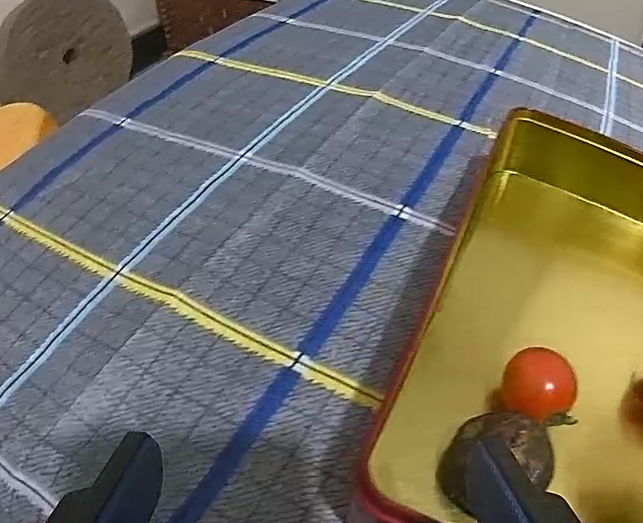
**Question:** does the camera sit more than 20 centimetres from the spot at (537, 67)
True or false?
**Answer:** true

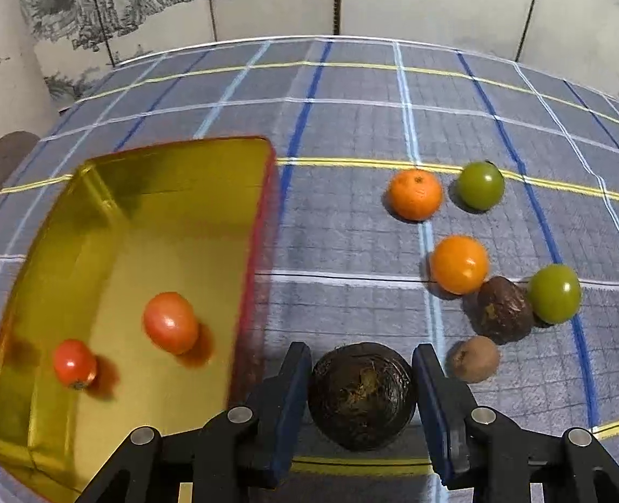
**Question:** does the camera sit more than 40 centimetres from the spot at (131, 165)
True or false?
**Answer:** false

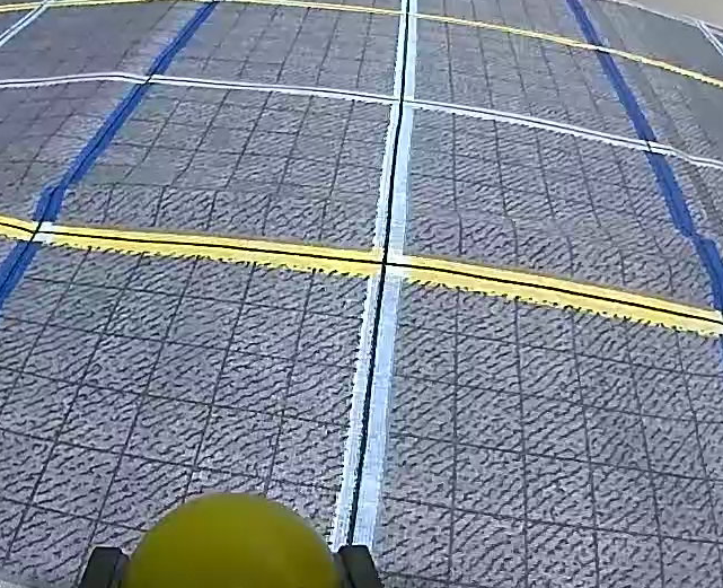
**Question:** does the camera sit more than 30 centimetres from the spot at (457, 512)
True or false?
**Answer:** false

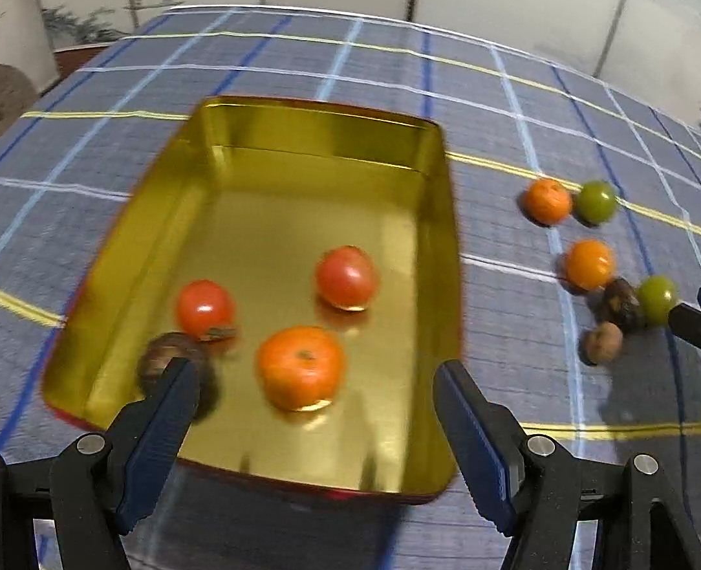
**Question:** does the camera sit more than 11 centimetres from the spot at (103, 398)
True or false?
**Answer:** true

